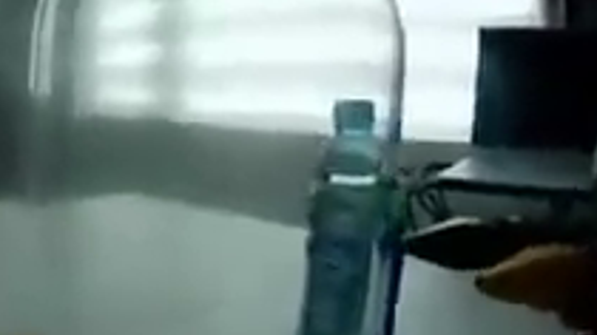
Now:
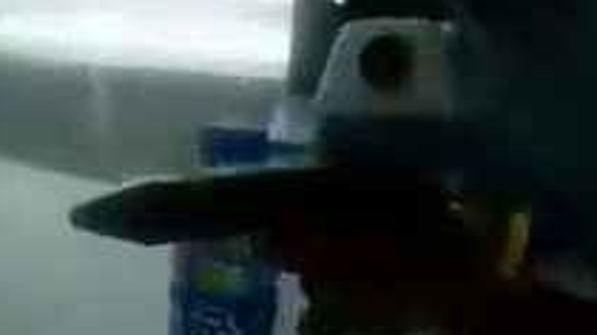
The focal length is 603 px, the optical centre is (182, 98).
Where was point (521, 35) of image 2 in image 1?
out of view
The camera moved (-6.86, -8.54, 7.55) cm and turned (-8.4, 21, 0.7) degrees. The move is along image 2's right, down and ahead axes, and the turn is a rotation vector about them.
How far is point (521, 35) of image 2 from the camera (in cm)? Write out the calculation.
In image 1: out of view, so can't triangulate
Depth ≈ 106.6 cm
